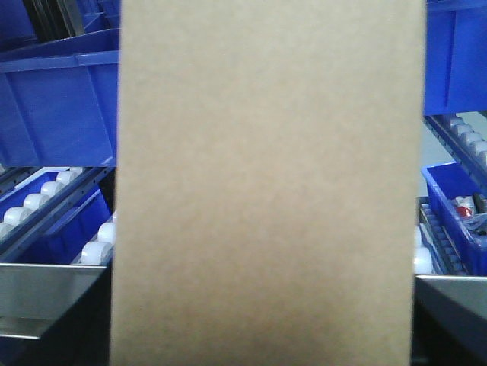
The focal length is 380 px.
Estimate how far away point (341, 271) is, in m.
0.072
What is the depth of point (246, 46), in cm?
7.0
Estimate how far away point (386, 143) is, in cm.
7.1
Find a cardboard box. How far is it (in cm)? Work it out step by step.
Position in the image: (266, 184)
Opposite edges: (116, 178), (416, 187)
Size in pixels = sqrt((416 - 116)^2 + (187 - 178)^2) = 300 px
Physical size ≈ 5.7 cm
Distance = focal length * physical size / size in pixels = 380 * 5.7 / 300 = 7.2 cm
